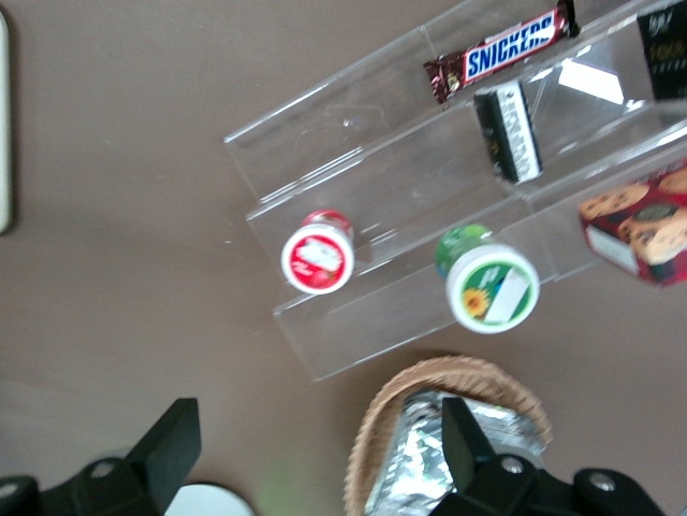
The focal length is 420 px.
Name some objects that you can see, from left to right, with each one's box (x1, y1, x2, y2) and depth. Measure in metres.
1. white round object: [281, 223, 354, 295], 0.322 m
2. brown wicker basket: [345, 356, 553, 516], 0.504 m
3. silver foil package: [365, 390, 545, 516], 0.506 m
4. snickers candy bar: [424, 0, 579, 103], 0.397 m
5. white round object: [447, 244, 540, 334], 0.257 m
6. silver foil package: [474, 81, 543, 184], 0.310 m
7. red cookie box: [579, 158, 687, 285], 0.254 m

